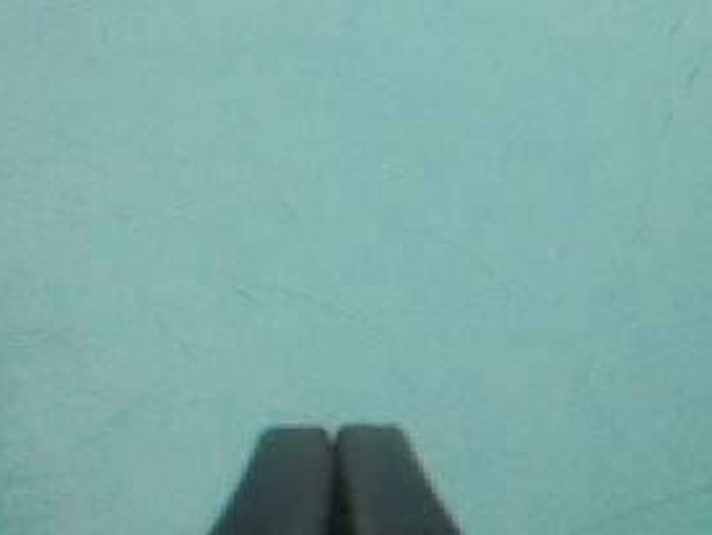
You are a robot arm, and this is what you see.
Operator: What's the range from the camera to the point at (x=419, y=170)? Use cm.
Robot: approximately 40.4 centimetres
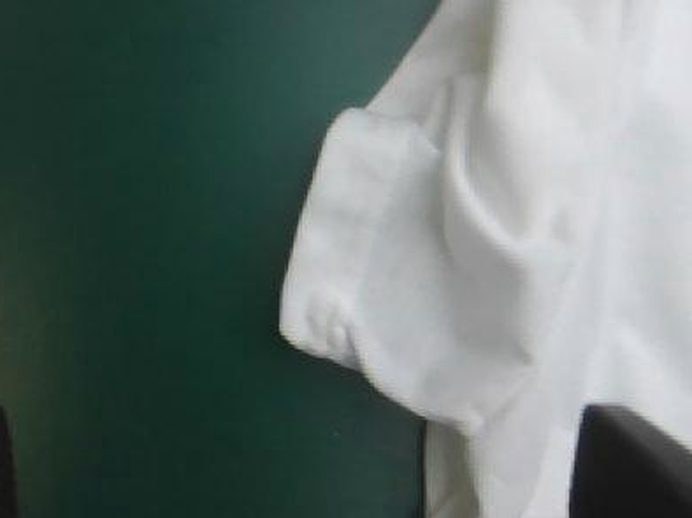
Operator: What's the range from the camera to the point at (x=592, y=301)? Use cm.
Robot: approximately 25.4 centimetres
